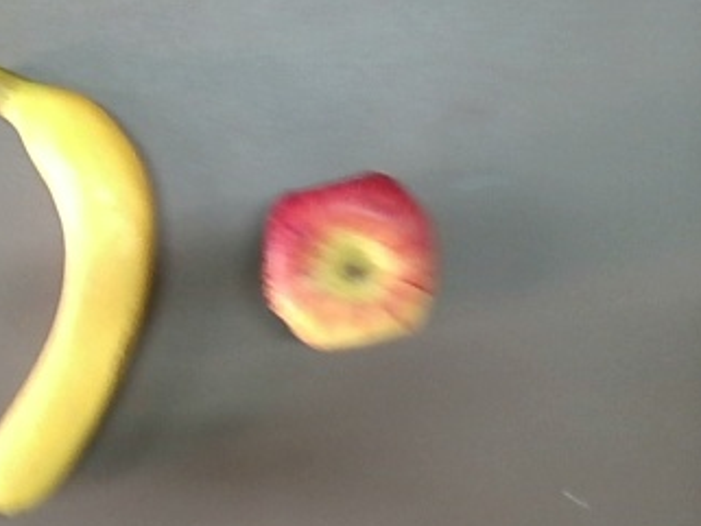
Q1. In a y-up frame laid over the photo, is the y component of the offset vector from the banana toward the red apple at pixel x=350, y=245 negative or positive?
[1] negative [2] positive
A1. [1] negative

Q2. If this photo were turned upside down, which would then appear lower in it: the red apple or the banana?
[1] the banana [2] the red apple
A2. [1] the banana

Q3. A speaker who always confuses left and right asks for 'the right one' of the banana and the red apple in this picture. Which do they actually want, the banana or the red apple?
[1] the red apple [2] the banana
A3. [2] the banana

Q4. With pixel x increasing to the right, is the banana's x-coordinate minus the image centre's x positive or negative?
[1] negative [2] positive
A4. [1] negative

